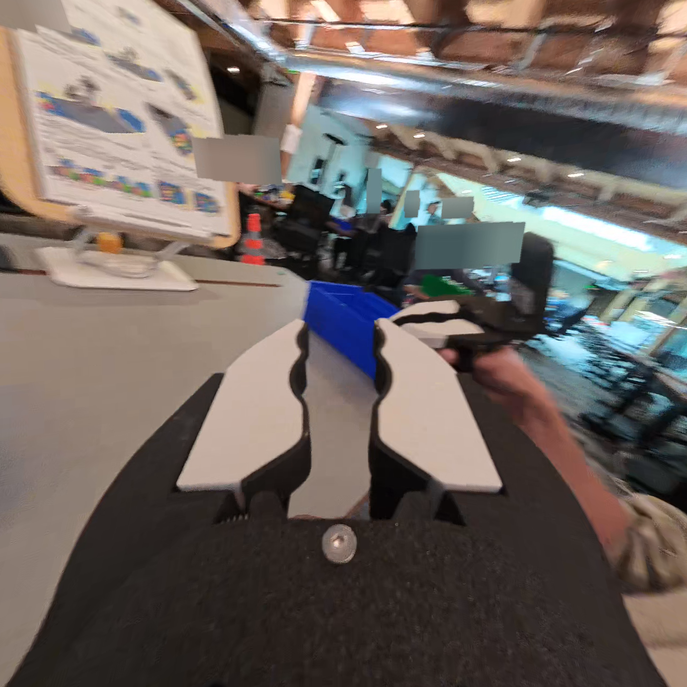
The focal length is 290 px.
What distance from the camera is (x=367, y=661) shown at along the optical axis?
0.04 metres

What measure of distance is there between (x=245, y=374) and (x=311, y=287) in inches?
23.06

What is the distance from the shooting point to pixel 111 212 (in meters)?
0.44

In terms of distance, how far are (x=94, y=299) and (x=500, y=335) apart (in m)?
0.59

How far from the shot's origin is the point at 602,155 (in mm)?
3165

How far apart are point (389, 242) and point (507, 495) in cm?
346.8

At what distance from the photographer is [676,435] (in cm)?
279.7

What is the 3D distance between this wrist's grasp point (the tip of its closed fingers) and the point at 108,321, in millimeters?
457

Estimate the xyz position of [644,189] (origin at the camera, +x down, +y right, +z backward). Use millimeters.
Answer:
(-2281, 4474, -4278)

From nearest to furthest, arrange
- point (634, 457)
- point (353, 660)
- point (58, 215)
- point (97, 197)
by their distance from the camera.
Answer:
point (353, 660) < point (58, 215) < point (97, 197) < point (634, 457)

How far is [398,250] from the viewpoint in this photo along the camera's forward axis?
125.98 inches

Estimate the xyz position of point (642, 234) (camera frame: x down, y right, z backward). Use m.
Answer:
(-1.876, 5.155, -4.964)

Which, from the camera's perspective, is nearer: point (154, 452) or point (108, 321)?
point (154, 452)

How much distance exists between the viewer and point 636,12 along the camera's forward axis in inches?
96.78

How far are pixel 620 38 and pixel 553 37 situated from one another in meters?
0.58

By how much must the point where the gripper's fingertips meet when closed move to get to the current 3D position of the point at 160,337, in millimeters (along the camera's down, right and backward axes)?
(1, -282, -302)

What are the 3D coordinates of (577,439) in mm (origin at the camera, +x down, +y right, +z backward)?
(869, 2126, -2617)

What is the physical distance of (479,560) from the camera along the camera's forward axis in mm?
47

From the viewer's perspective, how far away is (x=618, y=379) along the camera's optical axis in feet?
15.32

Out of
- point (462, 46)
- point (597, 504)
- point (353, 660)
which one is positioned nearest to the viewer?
point (353, 660)

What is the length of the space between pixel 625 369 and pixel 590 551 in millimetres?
6009

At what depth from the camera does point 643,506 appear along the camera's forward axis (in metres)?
0.35

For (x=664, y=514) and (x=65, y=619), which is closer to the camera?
(x=65, y=619)

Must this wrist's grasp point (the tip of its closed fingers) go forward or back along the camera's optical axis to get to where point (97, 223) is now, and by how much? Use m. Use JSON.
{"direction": "forward", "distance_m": 0.294}

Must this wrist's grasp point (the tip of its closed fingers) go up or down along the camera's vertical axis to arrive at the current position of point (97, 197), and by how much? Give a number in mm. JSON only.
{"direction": "up", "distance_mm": 210}

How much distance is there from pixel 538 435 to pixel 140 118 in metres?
0.75

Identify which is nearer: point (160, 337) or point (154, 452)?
point (154, 452)
